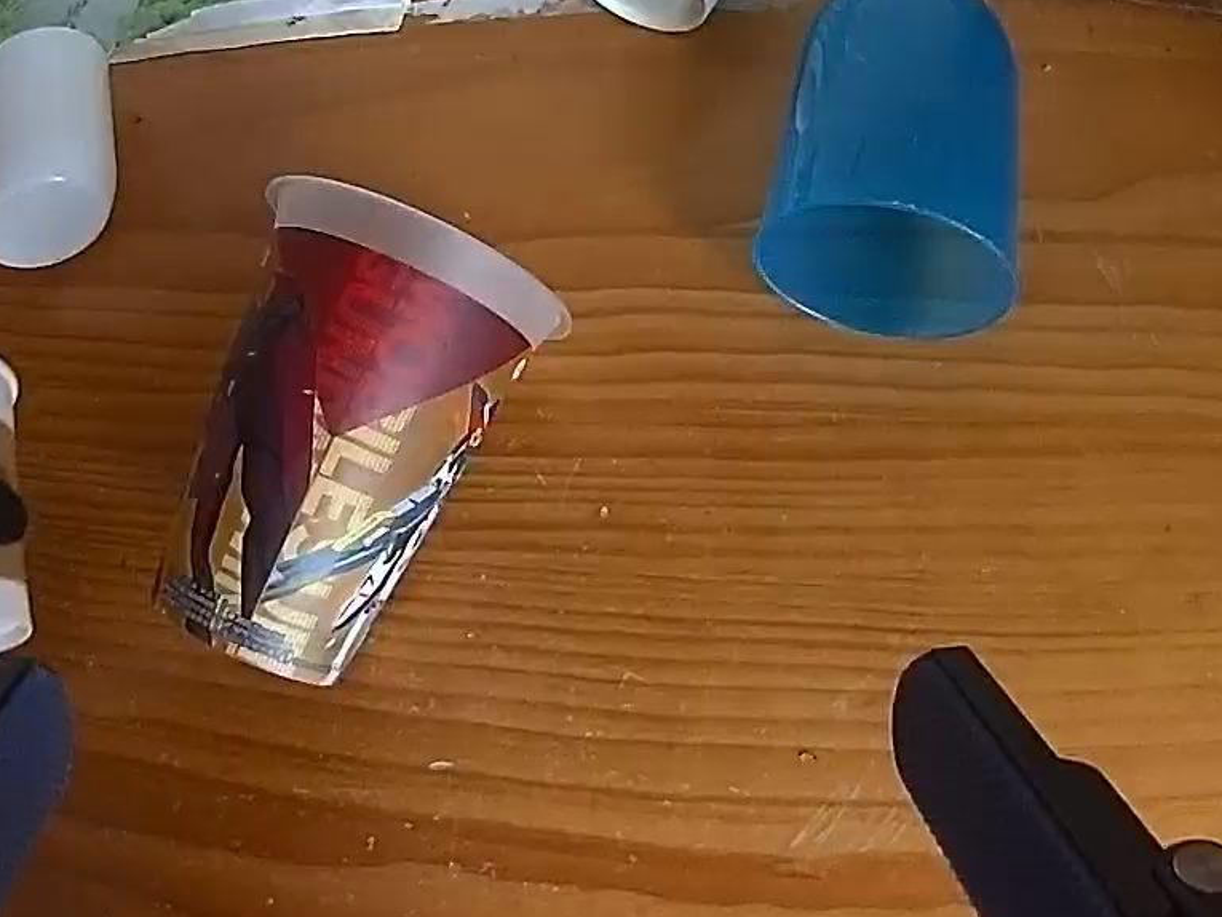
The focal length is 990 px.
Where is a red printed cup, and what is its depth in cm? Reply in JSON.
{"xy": [345, 446], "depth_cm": 22.6}
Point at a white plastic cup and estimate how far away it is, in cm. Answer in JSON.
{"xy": [42, 166], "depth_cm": 33.2}
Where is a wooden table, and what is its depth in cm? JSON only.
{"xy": [793, 766], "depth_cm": 22.5}
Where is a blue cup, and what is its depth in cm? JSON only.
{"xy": [896, 158], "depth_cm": 22.4}
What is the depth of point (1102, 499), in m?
0.230
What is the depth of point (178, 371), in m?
0.330
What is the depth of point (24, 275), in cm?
37.7
